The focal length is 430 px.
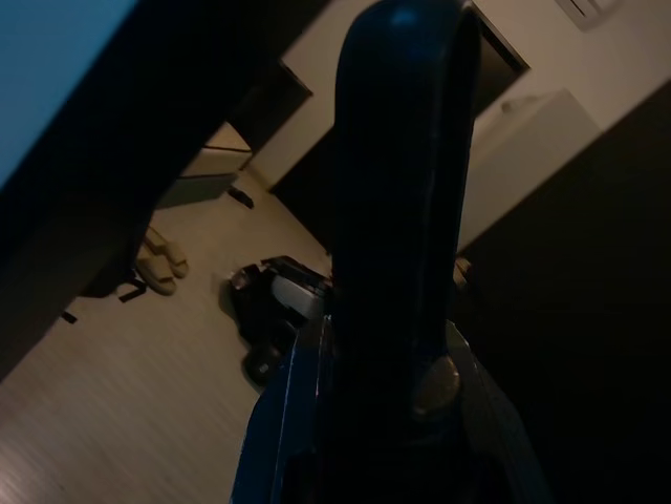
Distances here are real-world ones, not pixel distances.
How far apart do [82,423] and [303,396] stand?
955 millimetres

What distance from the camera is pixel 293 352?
79 mm

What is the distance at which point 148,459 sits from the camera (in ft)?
2.838

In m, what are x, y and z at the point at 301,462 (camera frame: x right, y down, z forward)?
(-0.004, 0.032, 0.063)

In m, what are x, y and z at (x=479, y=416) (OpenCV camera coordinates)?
(0.024, 0.027, 0.067)

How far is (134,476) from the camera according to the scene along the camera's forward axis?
32.62 inches

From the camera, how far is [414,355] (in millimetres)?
70

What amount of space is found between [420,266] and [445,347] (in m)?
0.019

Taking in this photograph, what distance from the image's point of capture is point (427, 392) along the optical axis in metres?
0.070

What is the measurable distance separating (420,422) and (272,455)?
0.080 feet

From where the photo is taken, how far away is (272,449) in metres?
0.065

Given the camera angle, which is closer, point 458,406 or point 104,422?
point 458,406

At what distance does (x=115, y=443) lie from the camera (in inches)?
33.20

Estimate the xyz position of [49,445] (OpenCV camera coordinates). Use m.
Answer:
(-0.516, 0.370, 0.781)

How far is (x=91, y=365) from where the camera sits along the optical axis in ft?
2.991

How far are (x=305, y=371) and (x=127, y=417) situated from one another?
0.983 metres

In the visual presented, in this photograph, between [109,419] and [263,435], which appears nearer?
[263,435]

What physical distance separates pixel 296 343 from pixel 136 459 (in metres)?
0.954

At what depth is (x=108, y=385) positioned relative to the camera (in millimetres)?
909

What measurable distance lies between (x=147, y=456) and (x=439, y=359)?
3.215ft

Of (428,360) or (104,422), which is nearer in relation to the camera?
(428,360)
